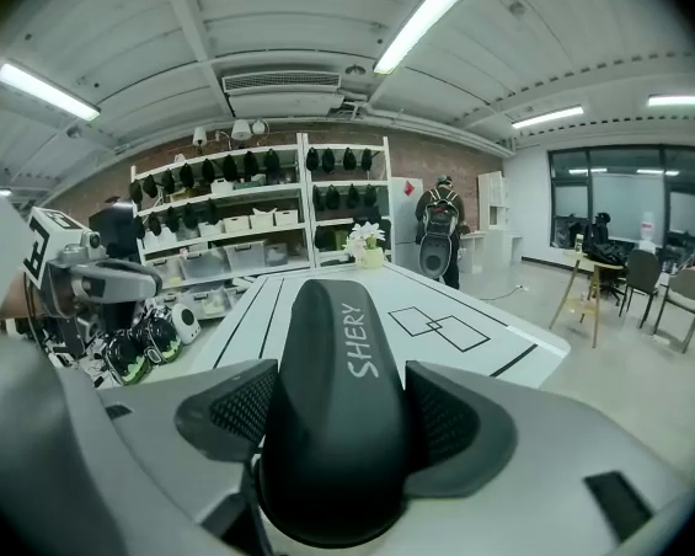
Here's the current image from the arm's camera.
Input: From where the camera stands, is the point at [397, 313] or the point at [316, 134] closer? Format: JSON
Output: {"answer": "point at [397, 313]"}
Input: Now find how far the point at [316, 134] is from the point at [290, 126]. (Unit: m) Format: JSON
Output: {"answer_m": 0.39}
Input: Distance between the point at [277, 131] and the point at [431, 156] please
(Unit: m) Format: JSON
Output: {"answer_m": 2.62}
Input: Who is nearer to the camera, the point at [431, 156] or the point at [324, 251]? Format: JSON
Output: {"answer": "point at [324, 251]"}
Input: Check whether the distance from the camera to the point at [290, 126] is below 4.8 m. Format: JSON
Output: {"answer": true}
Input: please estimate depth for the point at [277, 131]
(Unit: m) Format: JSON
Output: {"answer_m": 2.07}
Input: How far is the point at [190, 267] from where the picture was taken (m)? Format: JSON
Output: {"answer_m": 1.59}
